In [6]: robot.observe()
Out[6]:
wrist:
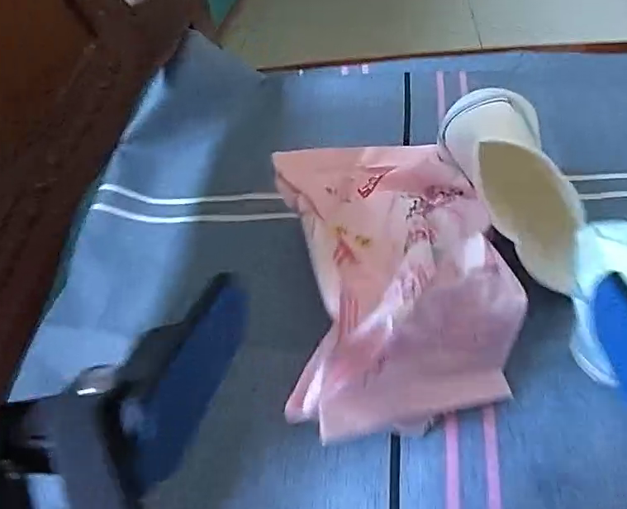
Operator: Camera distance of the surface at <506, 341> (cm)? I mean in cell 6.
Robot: roughly 17.4 cm
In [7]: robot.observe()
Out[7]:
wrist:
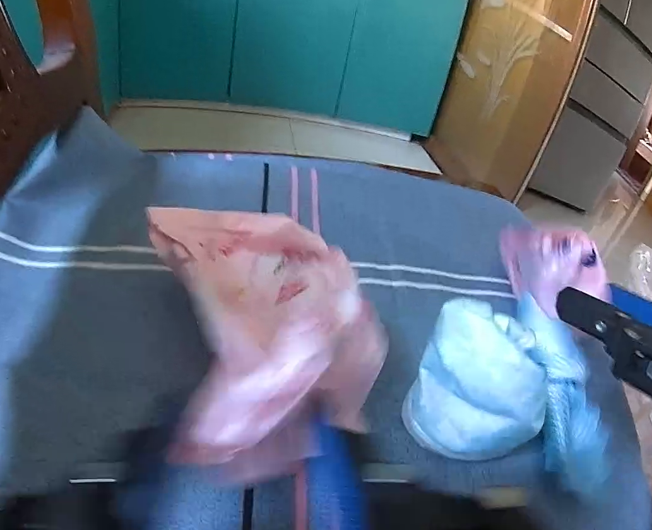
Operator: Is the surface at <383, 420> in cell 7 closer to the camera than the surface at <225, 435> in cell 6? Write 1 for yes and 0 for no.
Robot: 1
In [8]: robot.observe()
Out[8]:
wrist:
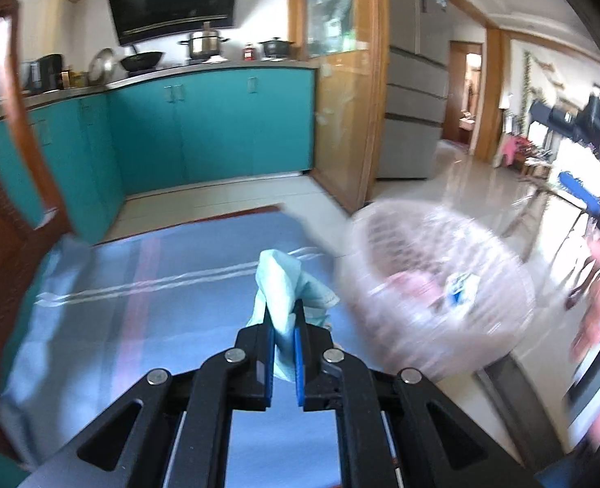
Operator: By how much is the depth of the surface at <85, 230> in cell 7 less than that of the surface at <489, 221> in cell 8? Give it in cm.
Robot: 121.0 cm
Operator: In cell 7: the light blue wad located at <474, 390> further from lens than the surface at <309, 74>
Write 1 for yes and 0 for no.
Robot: 0
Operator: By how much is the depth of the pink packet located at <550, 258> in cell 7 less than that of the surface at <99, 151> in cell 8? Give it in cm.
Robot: 69.7 cm
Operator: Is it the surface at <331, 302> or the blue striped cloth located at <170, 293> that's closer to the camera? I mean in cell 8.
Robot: the surface at <331, 302>
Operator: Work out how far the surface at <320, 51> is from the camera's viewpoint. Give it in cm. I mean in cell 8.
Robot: roughly 123.6 cm
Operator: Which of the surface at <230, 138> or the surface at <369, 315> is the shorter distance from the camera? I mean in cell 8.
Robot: the surface at <369, 315>
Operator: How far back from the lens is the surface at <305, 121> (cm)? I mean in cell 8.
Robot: roughly 148.0 cm
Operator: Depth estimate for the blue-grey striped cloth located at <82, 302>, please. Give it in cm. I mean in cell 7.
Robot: roughly 17.0 cm
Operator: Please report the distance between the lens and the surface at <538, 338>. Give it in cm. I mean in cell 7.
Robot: roughly 19.3 cm
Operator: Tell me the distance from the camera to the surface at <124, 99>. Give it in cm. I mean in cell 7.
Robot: roughly 126.9 cm
